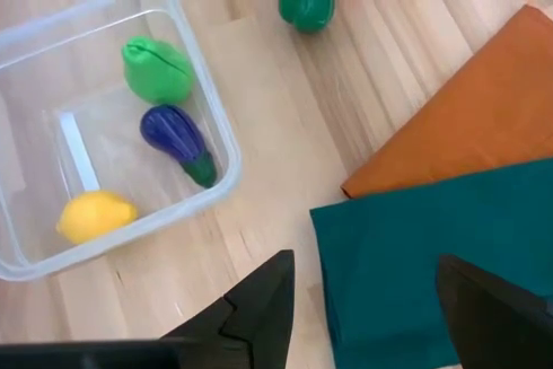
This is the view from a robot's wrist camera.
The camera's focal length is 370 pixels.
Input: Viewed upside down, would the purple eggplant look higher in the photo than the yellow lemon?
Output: No.
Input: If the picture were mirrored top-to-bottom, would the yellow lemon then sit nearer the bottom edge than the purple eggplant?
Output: No.
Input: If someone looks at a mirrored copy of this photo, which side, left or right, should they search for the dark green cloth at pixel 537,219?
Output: Left.
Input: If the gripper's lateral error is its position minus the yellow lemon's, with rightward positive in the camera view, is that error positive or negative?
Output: Positive.
